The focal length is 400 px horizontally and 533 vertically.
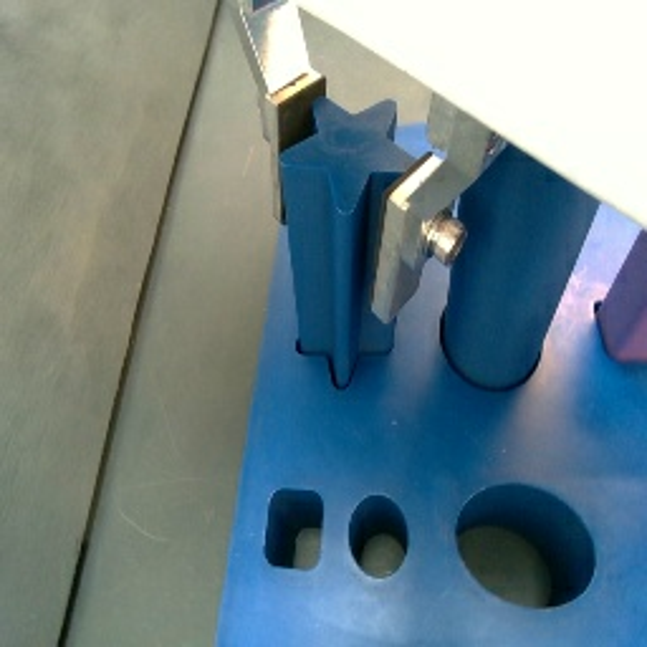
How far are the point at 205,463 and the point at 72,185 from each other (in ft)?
0.603

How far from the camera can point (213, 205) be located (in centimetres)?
32.9

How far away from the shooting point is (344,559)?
0.150 metres

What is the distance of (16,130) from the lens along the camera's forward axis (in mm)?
269

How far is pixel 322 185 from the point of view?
0.423ft

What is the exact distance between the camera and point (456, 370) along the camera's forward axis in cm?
17.4

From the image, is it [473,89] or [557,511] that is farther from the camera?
[557,511]

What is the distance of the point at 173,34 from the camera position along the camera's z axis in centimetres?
40.3

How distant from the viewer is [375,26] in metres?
0.084

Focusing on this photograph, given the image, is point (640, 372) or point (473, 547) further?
point (473, 547)

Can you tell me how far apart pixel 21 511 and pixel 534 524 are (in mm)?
252

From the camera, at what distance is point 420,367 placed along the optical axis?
179 millimetres

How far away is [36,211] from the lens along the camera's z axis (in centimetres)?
26.1

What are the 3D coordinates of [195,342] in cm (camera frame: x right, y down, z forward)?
(-8.3, 0.8, 27.2)

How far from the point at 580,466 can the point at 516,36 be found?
13.4cm

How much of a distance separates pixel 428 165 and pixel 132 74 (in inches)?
13.48

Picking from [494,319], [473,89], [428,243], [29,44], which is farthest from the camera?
[29,44]

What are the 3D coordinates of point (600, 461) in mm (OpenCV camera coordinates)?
(109, 39, 150)

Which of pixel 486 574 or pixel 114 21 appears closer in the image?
pixel 486 574

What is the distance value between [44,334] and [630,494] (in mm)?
302

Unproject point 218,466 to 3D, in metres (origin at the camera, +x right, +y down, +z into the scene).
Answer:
(-0.057, 0.061, 0.231)

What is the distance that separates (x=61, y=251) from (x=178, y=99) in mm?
176

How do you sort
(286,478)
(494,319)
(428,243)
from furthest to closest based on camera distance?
1. (286,478)
2. (494,319)
3. (428,243)
